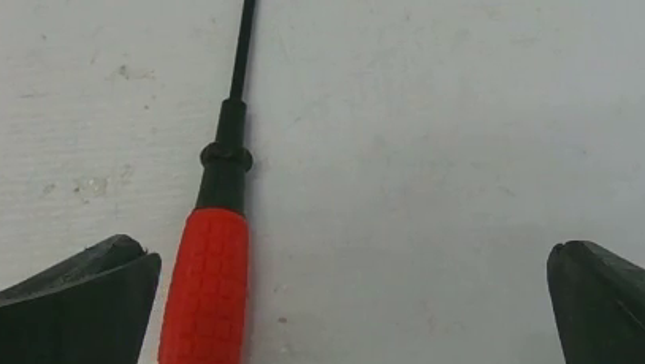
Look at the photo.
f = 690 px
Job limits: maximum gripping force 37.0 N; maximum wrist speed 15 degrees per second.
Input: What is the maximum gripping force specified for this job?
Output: The maximum gripping force specified is 37.0 N.
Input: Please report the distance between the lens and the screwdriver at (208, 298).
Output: 19.2 centimeters.
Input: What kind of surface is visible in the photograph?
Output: The surface is flat and whitish-grey, with small marks and specks on it.
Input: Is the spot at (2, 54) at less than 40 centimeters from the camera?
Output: Yes.
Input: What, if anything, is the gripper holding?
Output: Nothing; the gripper is empty.
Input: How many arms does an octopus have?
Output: An octopus has eight arms.
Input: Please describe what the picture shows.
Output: The picture shows a screwdriver-like tool with a red and black handle and a thin dark shaft lying on a pale surface, with two dark gripper fingers at the lower edges.
